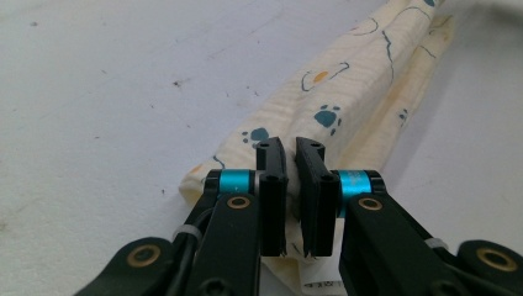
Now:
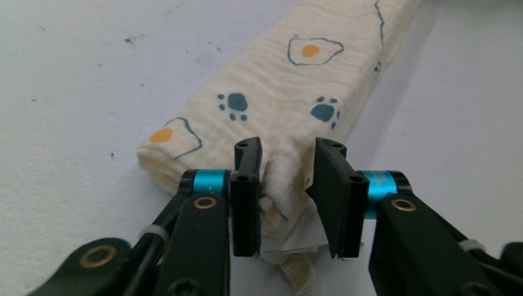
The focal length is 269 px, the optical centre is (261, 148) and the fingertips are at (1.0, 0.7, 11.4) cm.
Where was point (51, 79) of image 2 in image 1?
[111, 118]
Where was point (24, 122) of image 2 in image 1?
[88, 158]
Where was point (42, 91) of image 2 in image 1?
[104, 130]
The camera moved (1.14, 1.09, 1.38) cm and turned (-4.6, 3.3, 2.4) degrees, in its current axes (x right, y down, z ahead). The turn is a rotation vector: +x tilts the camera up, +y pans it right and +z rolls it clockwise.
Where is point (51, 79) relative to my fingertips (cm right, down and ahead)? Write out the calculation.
In image 1: (111, 118)
Lens distortion: small
Without the rotation = (111, 118) rotated by (4.6, -3.3, -2.4) degrees = (86, 101)
Disparity in x = 86 - 51 = 35 px
Pixels from centre = 86 - 261 = -175 px
Depth = (focal length * move right - pixels from centre * move ahead) / disparity = (269 * 1.14 - (-175) * 1.38) / 35 = (306.66 - (-241.5)) / 35 = 548.16 / 35 = 15.7 cm
Right of the camera: about -12.5 cm
Down from the camera: about -4.1 cm
From the fingertips = (right, down, depth) - fingertips = (-12.5, -4.1, 15.7) - (1.0, 0.7, 11.4) = (-13.5, -4.8, 4.3) cm
Between the fingers? no
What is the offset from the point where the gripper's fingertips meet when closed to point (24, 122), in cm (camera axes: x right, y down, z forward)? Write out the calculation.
In image 1: (88, 158)
Lens distortion: small
Without the rotation = (88, 158) rotated by (4.6, -3.3, -2.4) degrees = (66, 144)
Disparity in x = 66 - 24 = 42 px
Pixels from centre = 66 - 261 = -195 px
Depth = (focal length * move right - pixels from centre * move ahead) / disparity = (269 * 1.14 - (-195) * 1.38) / 42 = (306.66 - (-269.1)) / 42 = 575.76 / 42 = 13.7 cm
Right of the camera: about -12.3 cm
Down from the camera: about -1.3 cm
From the fingertips = (right, down, depth) - fingertips = (-12.3, -1.3, 13.7) - (1.0, 0.7, 11.4) = (-13.3, -2.0, 2.3) cm
Between the fingers? no
